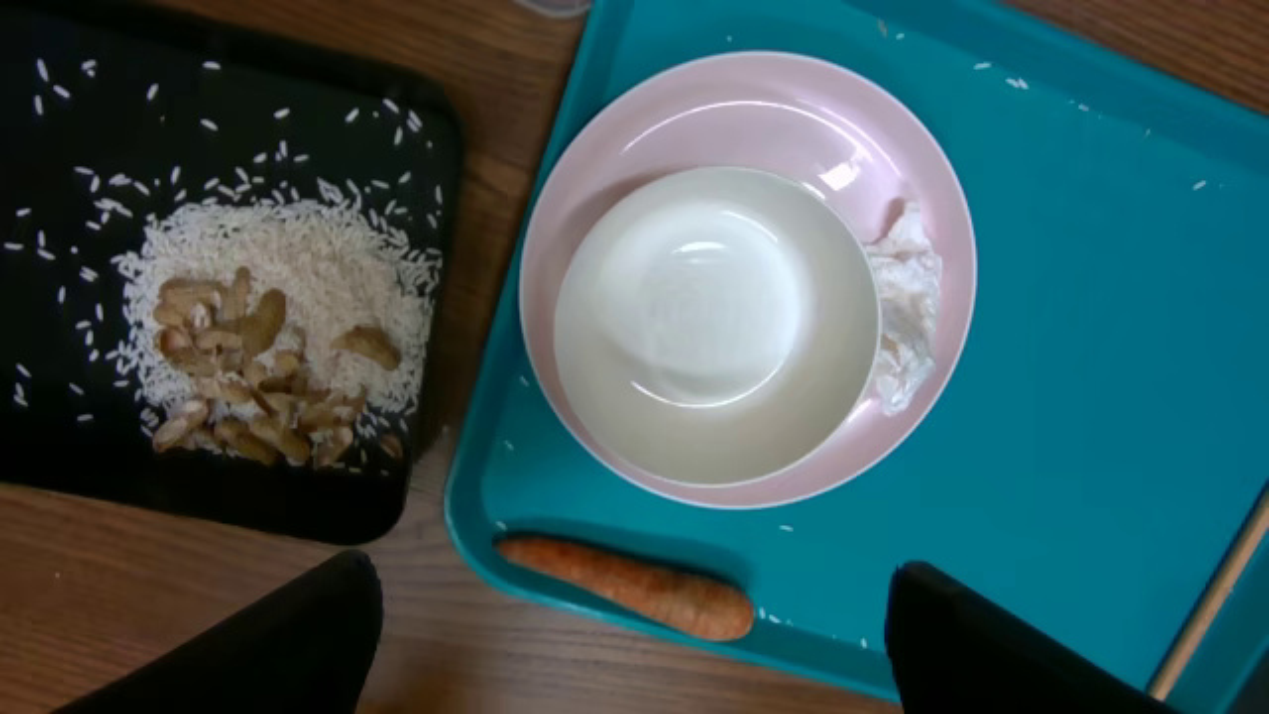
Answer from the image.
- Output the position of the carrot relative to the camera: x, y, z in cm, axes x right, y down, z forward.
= (2.7, 11.2, 29.3)
